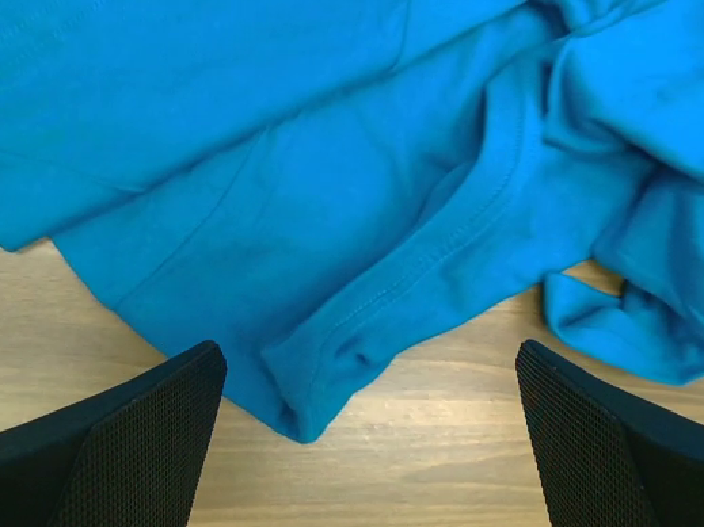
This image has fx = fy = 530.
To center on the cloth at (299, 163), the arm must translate left.
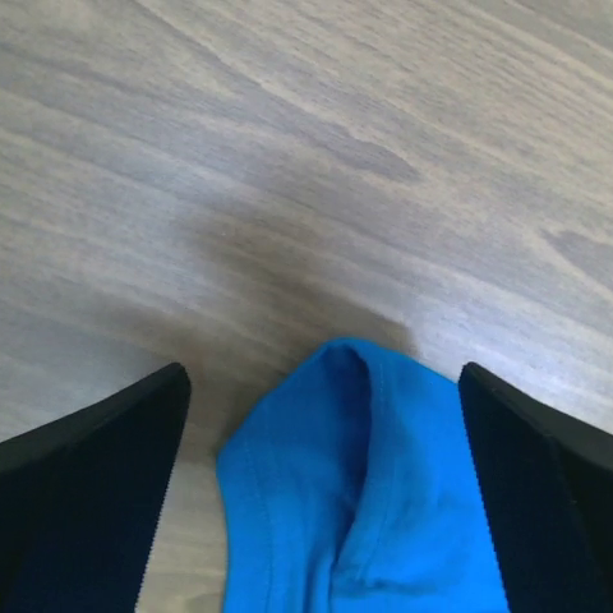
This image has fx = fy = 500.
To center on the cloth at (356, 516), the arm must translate right.
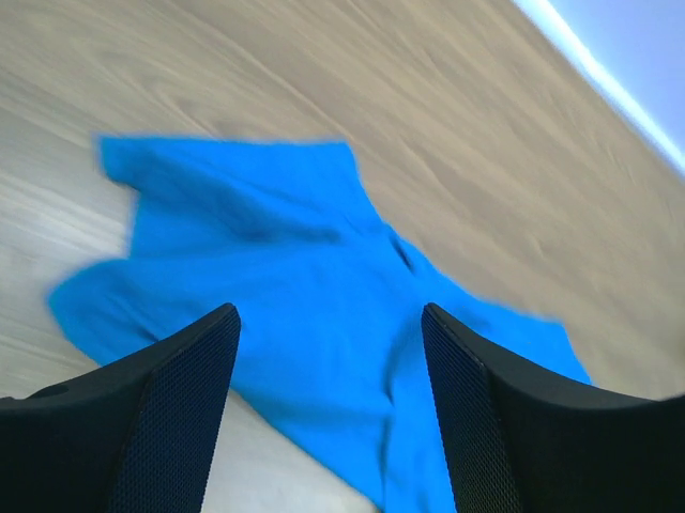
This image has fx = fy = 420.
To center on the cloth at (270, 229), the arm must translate left.
